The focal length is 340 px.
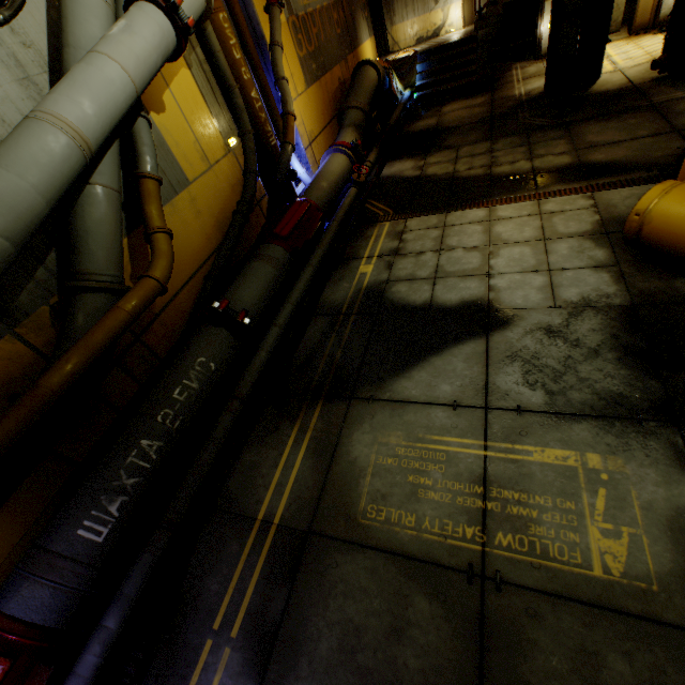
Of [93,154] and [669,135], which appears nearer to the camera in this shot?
[93,154]

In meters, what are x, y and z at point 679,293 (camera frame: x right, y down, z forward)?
(3.71, -0.54, 3.78)

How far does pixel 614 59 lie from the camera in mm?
9438

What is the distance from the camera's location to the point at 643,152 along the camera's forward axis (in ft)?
19.3

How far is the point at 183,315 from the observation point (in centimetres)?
551

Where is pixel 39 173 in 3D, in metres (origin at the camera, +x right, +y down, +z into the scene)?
(-2.43, -1.35, 2.74)

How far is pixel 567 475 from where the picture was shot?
9.48 feet

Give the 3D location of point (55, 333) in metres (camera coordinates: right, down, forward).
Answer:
(-3.27, -0.10, 3.89)

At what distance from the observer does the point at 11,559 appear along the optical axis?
139 inches

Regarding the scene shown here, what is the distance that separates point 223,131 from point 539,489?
23.8 feet

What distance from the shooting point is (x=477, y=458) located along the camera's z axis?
3203 millimetres

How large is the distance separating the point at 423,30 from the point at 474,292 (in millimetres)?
14931

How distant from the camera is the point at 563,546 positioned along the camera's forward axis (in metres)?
2.58

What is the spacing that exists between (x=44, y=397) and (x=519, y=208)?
270 inches

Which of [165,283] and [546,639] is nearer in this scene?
[546,639]

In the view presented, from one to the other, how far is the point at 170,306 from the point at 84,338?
6.88 feet

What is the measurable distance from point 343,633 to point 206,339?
11.4 ft

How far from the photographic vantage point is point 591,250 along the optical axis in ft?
15.2

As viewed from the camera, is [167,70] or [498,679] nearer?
[498,679]

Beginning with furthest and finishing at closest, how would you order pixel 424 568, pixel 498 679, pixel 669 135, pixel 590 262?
pixel 669 135 → pixel 590 262 → pixel 424 568 → pixel 498 679

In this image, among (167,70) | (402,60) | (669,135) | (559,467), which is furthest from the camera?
(402,60)

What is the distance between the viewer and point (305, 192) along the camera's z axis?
283 inches

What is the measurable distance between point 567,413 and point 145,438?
429 centimetres
